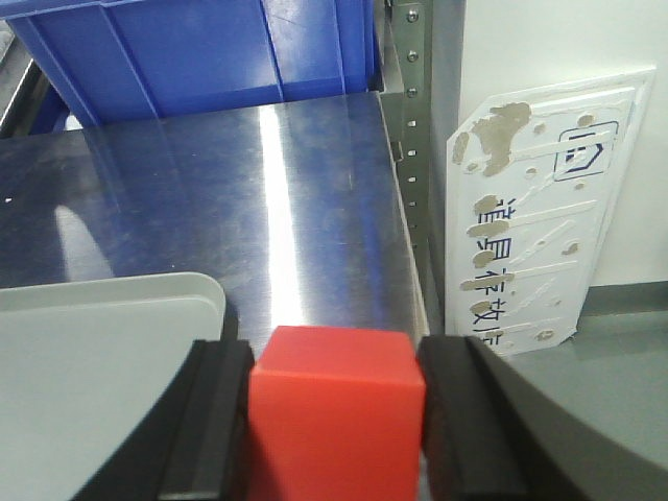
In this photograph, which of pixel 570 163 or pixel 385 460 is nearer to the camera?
pixel 385 460

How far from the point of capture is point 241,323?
34.3cm

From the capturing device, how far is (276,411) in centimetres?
9.8

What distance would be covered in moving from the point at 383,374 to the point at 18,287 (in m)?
0.35

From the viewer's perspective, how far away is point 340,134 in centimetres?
48.4

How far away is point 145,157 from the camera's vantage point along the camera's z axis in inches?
19.62

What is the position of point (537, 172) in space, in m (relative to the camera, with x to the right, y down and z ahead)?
(0.332, -0.099, 0.851)

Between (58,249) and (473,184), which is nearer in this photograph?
(58,249)

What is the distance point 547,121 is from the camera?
792 mm

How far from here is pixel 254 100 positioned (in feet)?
1.80

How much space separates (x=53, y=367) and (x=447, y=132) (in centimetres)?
65.5

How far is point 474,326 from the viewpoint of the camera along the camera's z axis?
1.08 meters

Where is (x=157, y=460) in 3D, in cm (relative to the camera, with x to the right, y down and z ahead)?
(-2.6, 3.3, 7.7)

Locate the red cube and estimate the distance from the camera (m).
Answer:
(336, 407), 0.098 m

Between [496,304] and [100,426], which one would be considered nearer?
[100,426]

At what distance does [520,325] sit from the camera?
43.33 inches

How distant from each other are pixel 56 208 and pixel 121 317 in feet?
0.52

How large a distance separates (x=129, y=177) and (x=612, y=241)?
90.7cm
